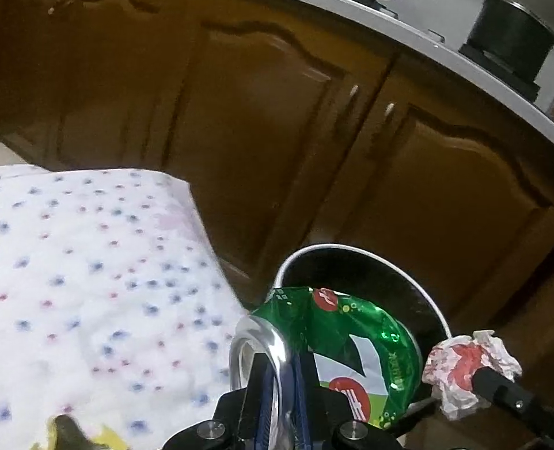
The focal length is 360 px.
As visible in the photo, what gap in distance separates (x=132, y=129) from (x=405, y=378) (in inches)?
34.42

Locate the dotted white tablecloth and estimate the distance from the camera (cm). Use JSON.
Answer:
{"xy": [9, 298], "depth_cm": 22.0}

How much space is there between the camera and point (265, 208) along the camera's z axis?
2.545 ft

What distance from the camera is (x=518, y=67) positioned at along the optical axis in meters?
0.632

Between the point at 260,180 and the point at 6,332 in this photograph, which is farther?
the point at 260,180

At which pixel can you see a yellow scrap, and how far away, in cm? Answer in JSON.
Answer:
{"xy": [67, 447], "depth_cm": 12.3}

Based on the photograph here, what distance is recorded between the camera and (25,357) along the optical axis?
19.1 centimetres

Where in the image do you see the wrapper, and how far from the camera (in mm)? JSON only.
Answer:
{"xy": [467, 370], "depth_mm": 188}

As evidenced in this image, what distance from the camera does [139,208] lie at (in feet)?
1.184

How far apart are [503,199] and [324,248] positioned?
41.4 centimetres

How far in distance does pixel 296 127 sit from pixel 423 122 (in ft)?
0.788

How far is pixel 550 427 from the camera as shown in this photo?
11.9cm

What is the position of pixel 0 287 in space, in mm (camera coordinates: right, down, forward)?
(-226, 42, 223)

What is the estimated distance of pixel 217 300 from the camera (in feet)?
0.981

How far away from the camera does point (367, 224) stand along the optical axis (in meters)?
0.697

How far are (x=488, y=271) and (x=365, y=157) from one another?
335 millimetres

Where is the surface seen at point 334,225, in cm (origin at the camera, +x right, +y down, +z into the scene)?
(11.7, 0.1, 72.8)

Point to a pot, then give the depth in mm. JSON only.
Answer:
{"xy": [510, 33], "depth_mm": 597}

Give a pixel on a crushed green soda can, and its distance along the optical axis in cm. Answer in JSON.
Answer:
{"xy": [343, 350], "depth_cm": 14.1}

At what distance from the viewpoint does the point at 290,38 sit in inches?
23.73

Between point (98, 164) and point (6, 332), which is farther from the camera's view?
point (98, 164)

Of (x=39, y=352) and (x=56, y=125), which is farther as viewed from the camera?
(x=56, y=125)
